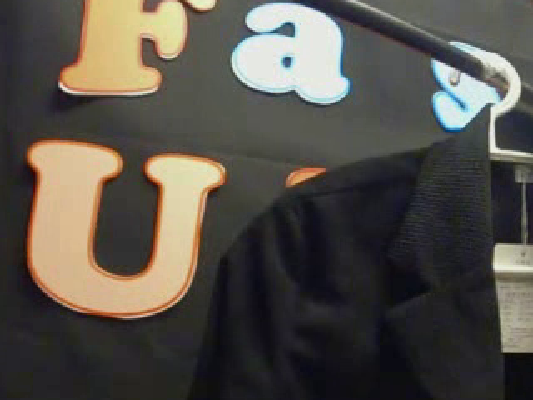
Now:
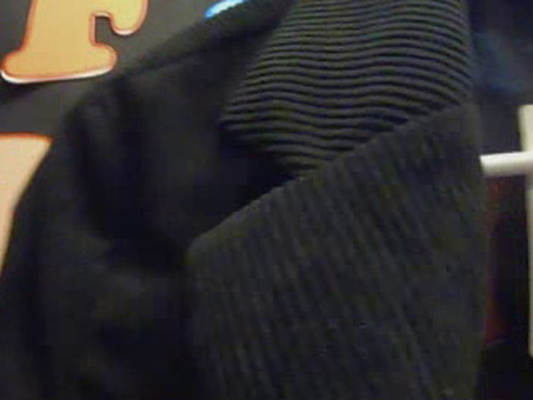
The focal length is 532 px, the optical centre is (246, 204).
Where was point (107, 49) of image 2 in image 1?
[154, 72]
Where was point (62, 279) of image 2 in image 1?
[281, 308]
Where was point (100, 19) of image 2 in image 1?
[147, 41]
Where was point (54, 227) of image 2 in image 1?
[271, 280]
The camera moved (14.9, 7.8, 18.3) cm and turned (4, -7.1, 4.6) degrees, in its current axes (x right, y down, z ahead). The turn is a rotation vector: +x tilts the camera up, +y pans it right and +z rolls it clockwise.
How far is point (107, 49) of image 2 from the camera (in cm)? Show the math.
Match in image 1: (154, 72)
Lens distortion: too large to triangulate
Depth ≈ 80.8 cm
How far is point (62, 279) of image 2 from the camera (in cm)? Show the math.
Match in image 1: (281, 308)
Lens distortion: too large to triangulate
Depth ≈ 18.8 cm
